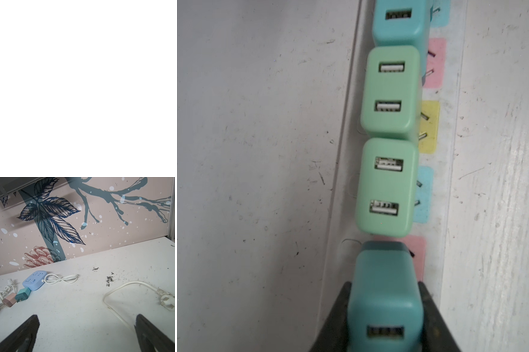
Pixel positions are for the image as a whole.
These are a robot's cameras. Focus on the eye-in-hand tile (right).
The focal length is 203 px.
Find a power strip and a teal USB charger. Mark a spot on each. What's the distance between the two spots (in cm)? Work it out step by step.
Power strip: pixel (443, 203), depth: about 12.8 cm
Teal USB charger: pixel (385, 273), depth: about 8.1 cm
Gap in the image plane: about 4.3 cm
Depth gap = 12.8 - 8.1 = 4.7 cm
Straight-line distance = sqrt(gap in the image plane^2 + depth gap^2) = sqrt(4.3^2 + 4.7^2) = 6.4 cm
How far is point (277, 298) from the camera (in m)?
0.174
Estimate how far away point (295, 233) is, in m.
0.177
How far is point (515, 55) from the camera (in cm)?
15.7
